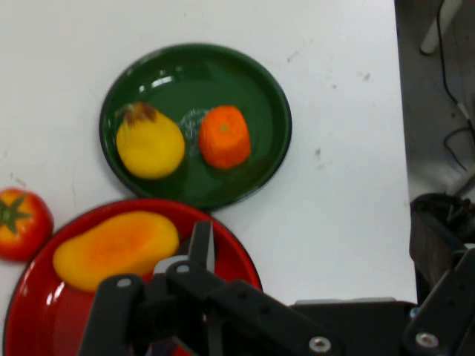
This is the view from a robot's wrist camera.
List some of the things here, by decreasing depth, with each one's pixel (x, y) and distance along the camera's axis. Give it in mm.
- green plate: [184, 81], 578 mm
- yellow fruit: [151, 145], 469 mm
- red plate: [47, 317], 446 mm
- red tomato: [26, 221], 438 mm
- yellow fruit: [133, 242], 434 mm

